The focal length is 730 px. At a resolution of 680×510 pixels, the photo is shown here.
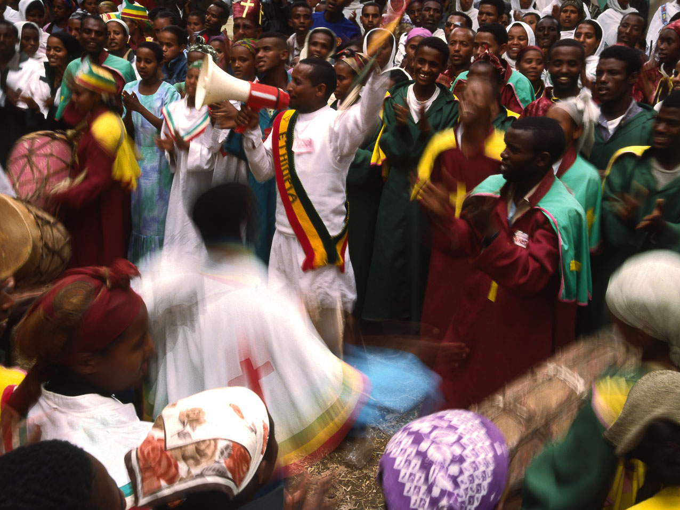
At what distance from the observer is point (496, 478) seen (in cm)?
171

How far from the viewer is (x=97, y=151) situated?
5.19 meters

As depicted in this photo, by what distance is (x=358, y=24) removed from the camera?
10.7 meters

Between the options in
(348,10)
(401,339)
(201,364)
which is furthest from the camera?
(348,10)

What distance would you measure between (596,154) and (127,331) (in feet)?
13.4

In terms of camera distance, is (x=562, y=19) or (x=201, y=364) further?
(x=562, y=19)

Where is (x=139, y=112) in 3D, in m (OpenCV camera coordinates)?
(-1.78, -1.27, 6.59)

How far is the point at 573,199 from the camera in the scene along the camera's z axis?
3.70 meters

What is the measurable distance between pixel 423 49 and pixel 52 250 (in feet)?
11.3

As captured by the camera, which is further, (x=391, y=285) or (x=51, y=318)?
(x=391, y=285)

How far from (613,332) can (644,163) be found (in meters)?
2.31

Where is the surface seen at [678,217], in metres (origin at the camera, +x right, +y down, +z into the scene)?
(2.04, -0.23, 4.38)

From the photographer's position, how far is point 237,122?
488 cm

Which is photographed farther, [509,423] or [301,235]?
[301,235]

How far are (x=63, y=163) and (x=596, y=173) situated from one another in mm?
3573

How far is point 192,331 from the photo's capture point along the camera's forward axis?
2875mm

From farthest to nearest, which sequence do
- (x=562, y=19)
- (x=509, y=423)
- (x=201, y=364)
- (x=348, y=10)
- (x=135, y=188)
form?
(x=348, y=10)
(x=562, y=19)
(x=135, y=188)
(x=201, y=364)
(x=509, y=423)

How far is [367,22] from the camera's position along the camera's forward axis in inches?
382

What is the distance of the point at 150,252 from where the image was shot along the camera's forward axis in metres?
6.37

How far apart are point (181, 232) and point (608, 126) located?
341cm

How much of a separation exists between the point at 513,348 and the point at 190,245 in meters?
2.68

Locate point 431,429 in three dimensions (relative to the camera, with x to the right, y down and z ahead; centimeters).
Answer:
(22, 41, 174)

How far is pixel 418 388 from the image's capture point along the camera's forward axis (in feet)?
13.8
